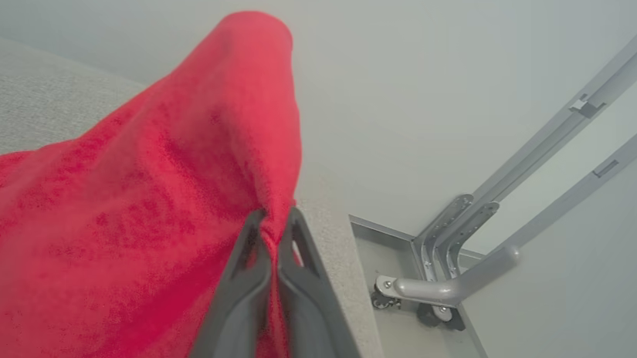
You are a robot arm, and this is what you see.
Q1. How far is the caster at (x=428, y=315) from me, looking through this camera? Answer in centimeters. Round it. Return JSON.
A1. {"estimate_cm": 83}

Q2. camera to the spot at (x=564, y=62) distance pls
Answer in centimeters. Round it. Return JSON.
A2. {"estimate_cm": 67}

Q3. Let me know the depth of the spot at (x=472, y=84). Answer in centimeters. Round it. Return JSON.
A3. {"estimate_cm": 69}

Q4. Q: distance between the spot at (x=8, y=137) and the caster at (x=428, y=315)? Answer in centimeters. Round it. Return JSON.
A4. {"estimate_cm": 81}

